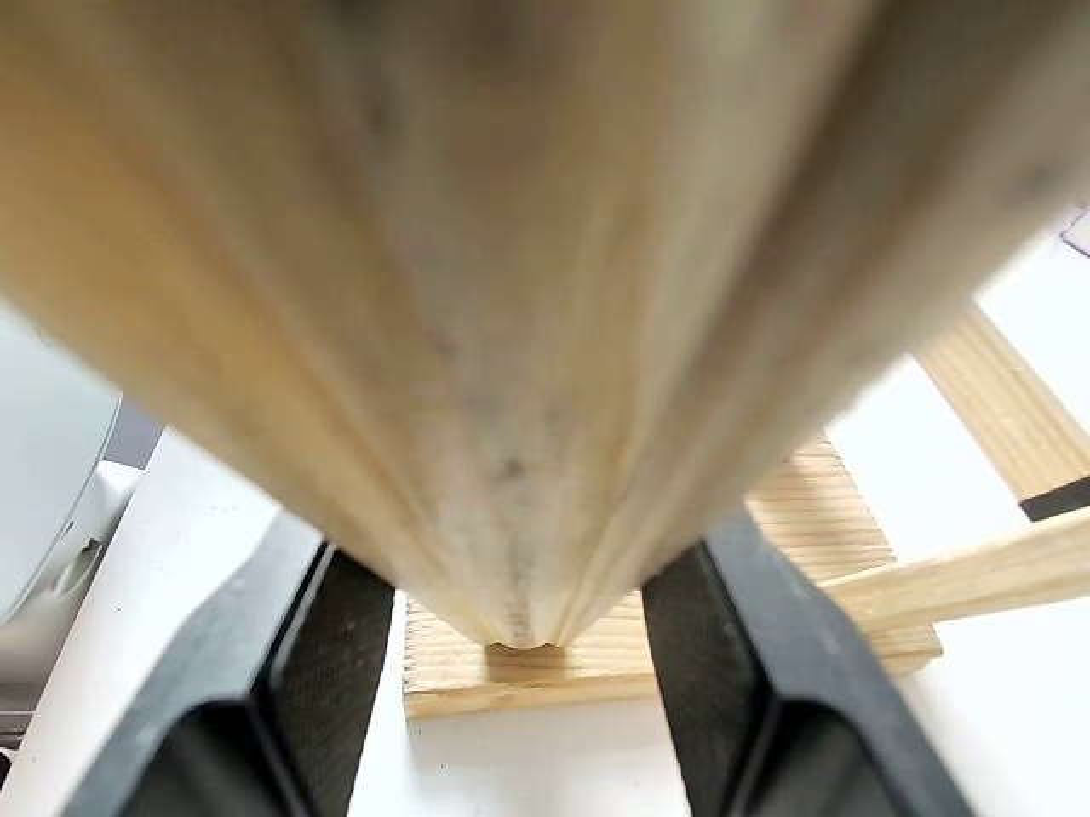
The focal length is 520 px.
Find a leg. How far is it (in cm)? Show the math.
Location: (513, 290)
Endpoints: (33, 324), (951, 324)
Apparent span = 951 - 33 = 918 px
Actual span ≈ 7.3 cm
Distance from the camera = focal length × actual span / apparent span = 520 × 7.3 / 918 = 4.1 cm
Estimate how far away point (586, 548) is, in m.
0.07
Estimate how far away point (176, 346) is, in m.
0.04
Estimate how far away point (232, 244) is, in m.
0.04
